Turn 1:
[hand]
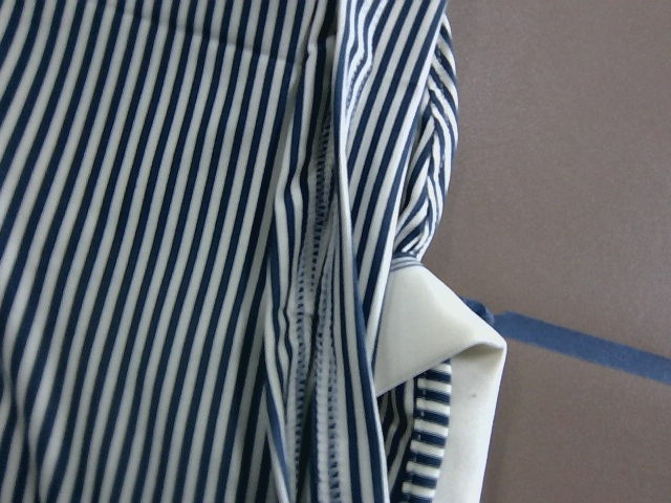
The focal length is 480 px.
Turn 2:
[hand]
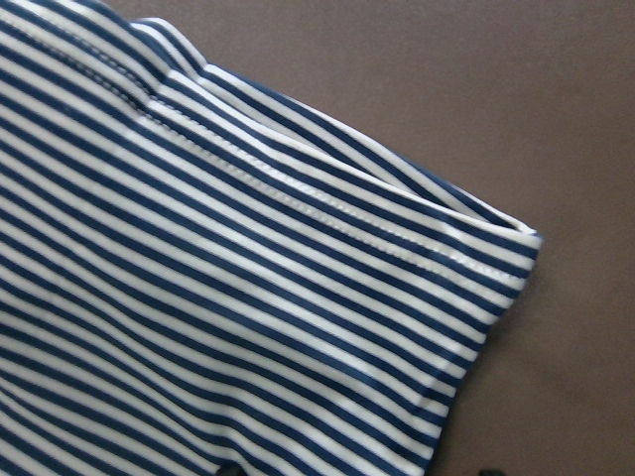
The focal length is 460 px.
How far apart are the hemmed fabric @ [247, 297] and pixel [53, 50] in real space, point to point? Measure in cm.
It's about 10.5 cm.
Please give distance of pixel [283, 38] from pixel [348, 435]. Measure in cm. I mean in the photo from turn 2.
Around 13.2 cm, point to point.
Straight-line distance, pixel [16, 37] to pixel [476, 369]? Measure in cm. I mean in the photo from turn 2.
Roughly 18.6 cm in a straight line.
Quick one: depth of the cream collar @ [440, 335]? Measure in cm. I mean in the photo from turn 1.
That's 15.7 cm.
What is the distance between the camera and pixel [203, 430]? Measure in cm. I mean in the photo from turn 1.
Around 15.2 cm.
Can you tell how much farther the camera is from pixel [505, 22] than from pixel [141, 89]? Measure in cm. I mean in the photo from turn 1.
I'd say 3.7 cm.
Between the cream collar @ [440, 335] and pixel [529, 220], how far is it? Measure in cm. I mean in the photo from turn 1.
About 6.8 cm.
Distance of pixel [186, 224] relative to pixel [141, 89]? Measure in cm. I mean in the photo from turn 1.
Somewhere around 4.9 cm.
